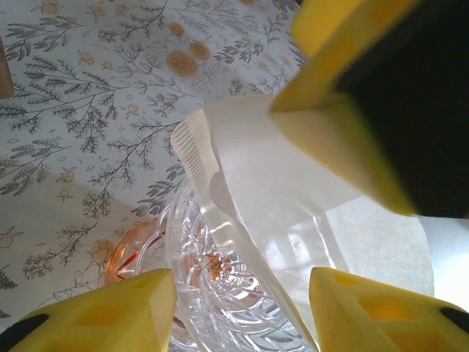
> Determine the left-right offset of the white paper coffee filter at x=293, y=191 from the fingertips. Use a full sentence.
The lateral offset of the white paper coffee filter at x=293, y=191 from the gripper fingertips is 26 millimeters to the right.
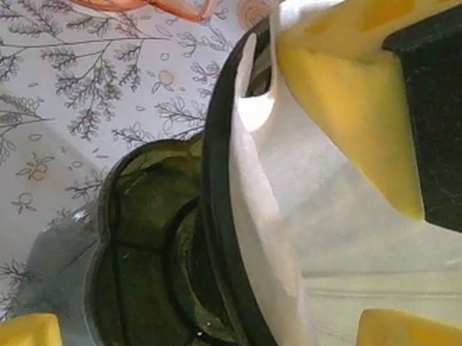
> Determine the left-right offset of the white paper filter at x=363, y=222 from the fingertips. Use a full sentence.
The lateral offset of the white paper filter at x=363, y=222 from the gripper fingertips is 45 millimeters to the right.
